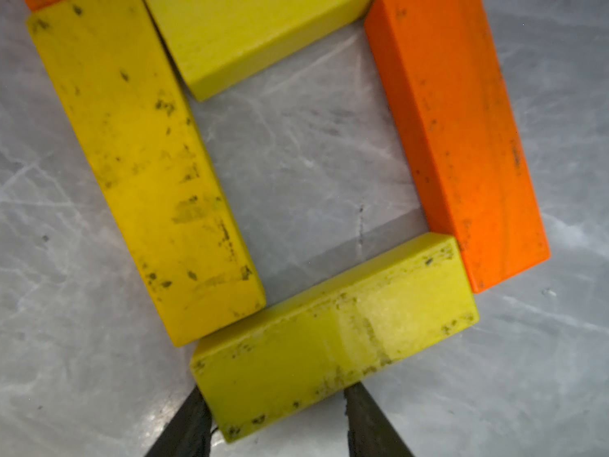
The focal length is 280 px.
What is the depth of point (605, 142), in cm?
10.2
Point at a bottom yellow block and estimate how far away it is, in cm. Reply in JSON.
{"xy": [334, 331], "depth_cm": 8.4}
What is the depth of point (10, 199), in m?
0.09
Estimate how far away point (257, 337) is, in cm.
8.2
